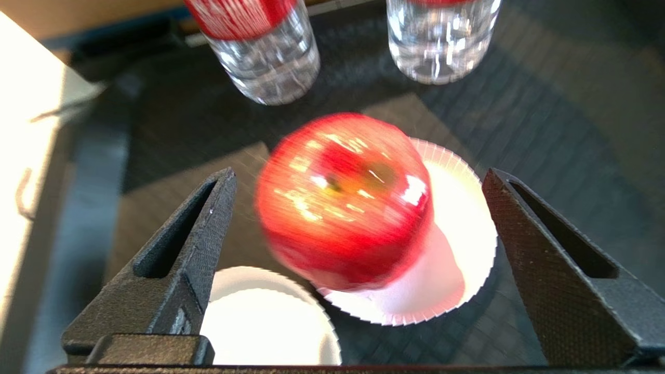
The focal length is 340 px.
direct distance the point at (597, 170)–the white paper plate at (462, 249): 94 mm
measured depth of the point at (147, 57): 286 mm
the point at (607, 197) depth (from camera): 181 mm
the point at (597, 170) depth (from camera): 187 mm
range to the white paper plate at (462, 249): 174 mm
